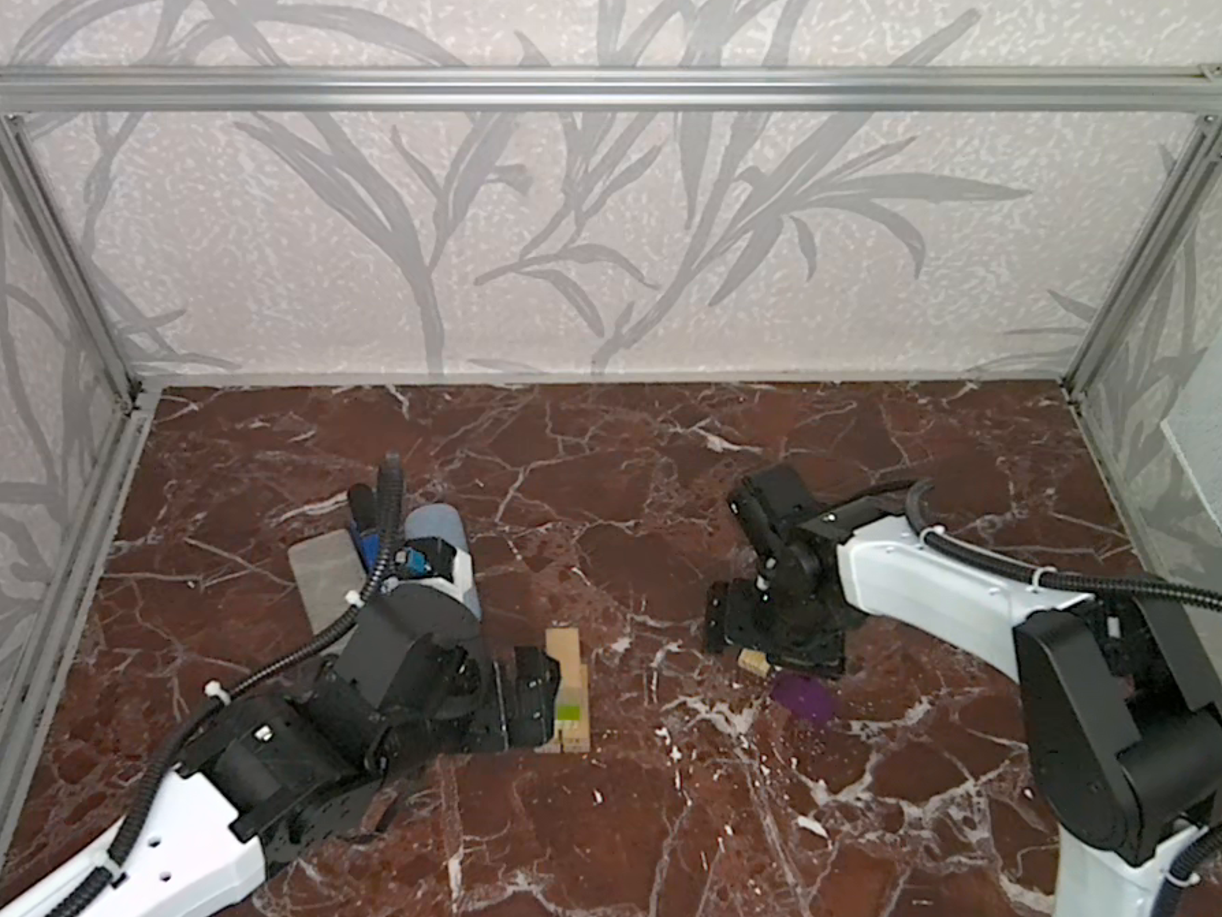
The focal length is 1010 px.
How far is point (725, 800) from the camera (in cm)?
90.9
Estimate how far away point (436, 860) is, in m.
0.874
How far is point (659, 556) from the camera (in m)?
1.082
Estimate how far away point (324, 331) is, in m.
1.227
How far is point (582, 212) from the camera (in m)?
1.105
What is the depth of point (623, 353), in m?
1.261
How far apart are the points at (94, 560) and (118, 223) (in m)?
0.370
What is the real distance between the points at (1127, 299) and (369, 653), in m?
1.011
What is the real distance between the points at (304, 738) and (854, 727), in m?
0.598
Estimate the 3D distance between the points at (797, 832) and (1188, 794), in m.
0.409
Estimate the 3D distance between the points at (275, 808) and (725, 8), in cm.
79.3
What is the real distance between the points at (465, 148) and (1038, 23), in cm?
56.3
